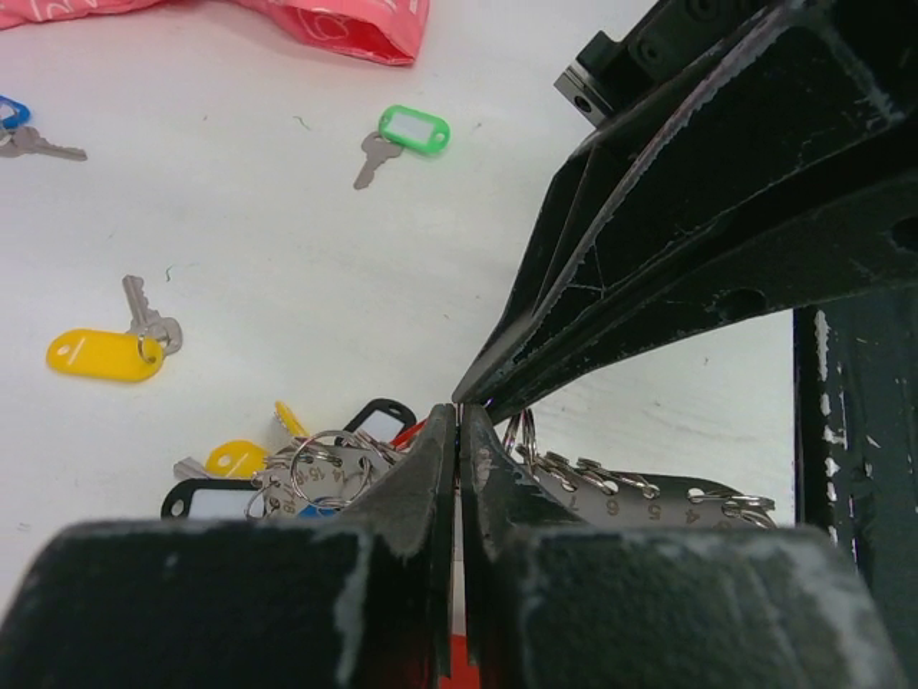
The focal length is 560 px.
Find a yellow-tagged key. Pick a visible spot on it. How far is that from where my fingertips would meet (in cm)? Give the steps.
Where the fingertips would meet: at (458, 415), depth ≈ 14.9 cm
Yellow-tagged key: at (125, 358), depth ≈ 23.7 cm
Forward = object depth - fingertip depth = 23.7 - 14.9 = 8.8 cm
Right of the fingertips ≈ -14.4 cm
Down from the fingertips ≈ -1.3 cm
Total distance = sqrt(forward^2 + right^2 + down^2) = sqrt(8.8^2 + (-14.4)^2 + (-1.3)^2) = 16.9 cm
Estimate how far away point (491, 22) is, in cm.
44.4
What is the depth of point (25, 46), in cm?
36.1
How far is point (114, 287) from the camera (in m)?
0.262
